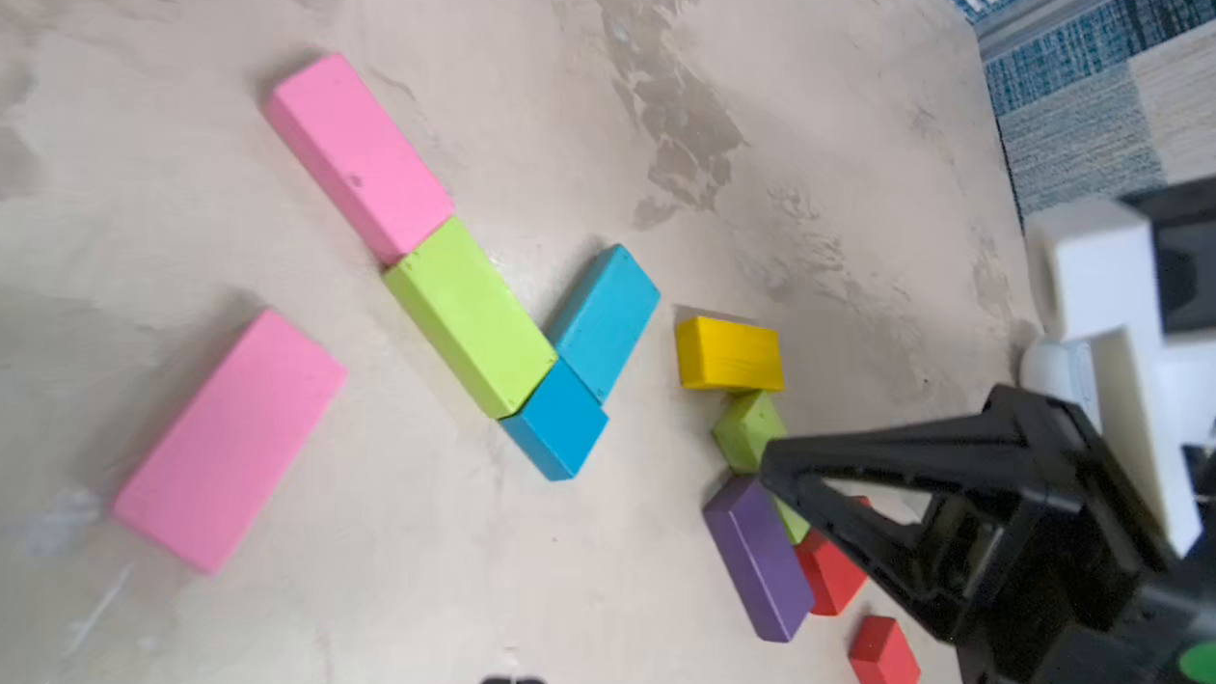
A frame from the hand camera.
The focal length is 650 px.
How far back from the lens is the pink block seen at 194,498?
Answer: About 15.3 cm from the camera.
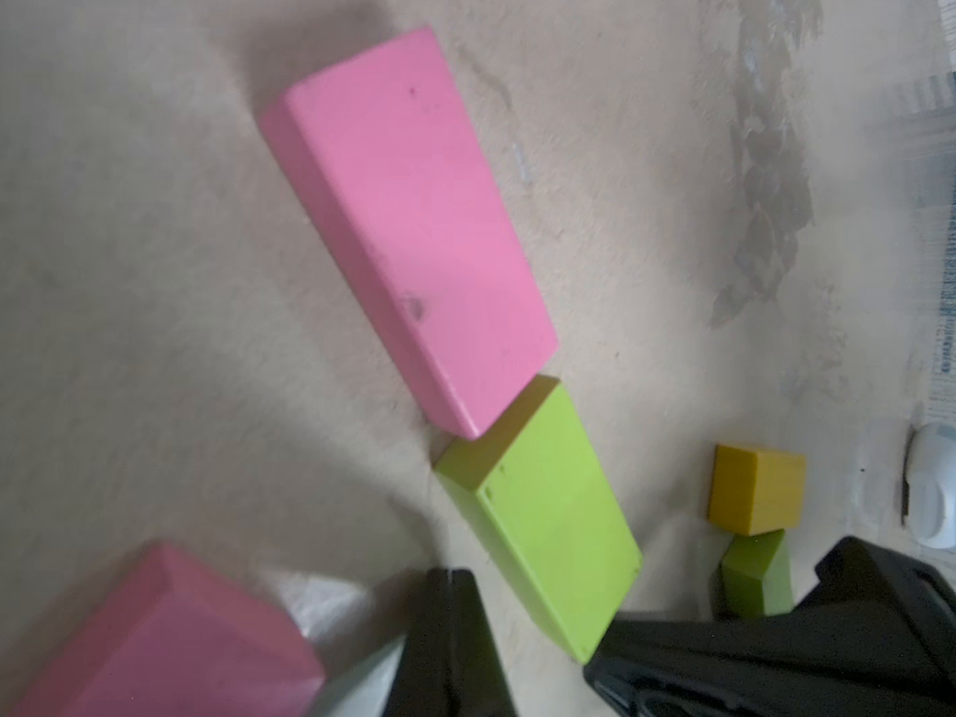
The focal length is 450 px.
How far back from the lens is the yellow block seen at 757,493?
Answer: About 16.1 cm from the camera.
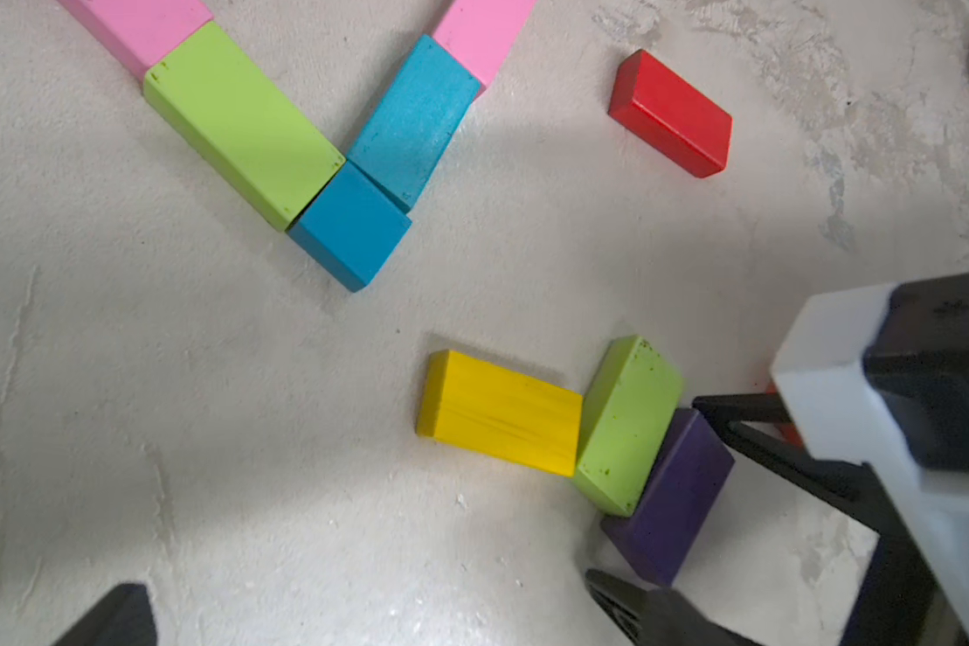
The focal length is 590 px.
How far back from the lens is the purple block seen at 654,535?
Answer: About 22.0 cm from the camera.
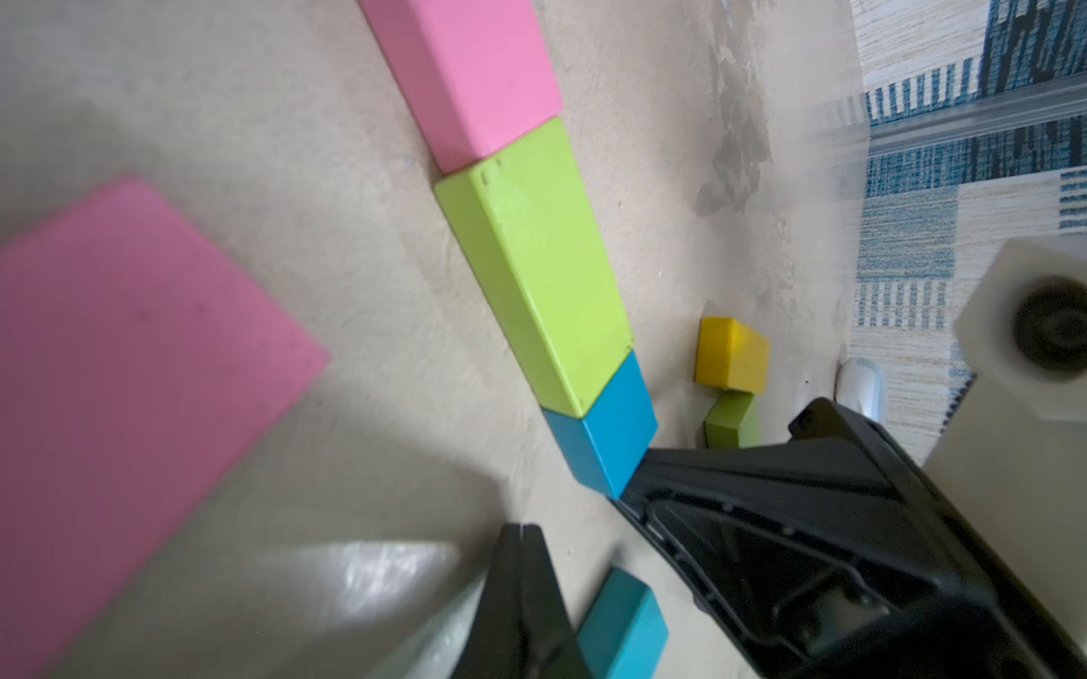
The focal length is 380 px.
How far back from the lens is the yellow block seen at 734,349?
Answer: About 16.3 cm from the camera.
